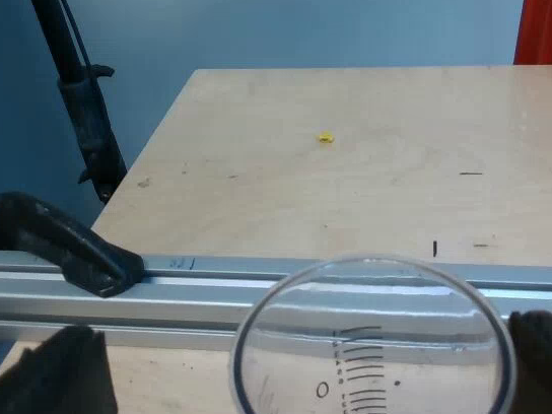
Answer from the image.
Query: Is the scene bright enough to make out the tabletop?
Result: Yes, the lighting is bright enough to see the tabletop clearly.
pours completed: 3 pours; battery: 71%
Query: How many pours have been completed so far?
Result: 3 pours have been completed so far.
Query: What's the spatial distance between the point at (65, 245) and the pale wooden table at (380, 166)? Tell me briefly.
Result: Estimated: 18.6 cm.
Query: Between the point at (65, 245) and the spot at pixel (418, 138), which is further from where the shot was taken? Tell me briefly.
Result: That's the spot at pixel (418, 138).
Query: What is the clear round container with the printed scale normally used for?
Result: It is normally used for measuring out amounts, such as volumes of liquid.
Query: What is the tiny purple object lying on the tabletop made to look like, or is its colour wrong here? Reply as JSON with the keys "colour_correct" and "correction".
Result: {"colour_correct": false, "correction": "The tiny object on the tabletop is yellow, not purple."}
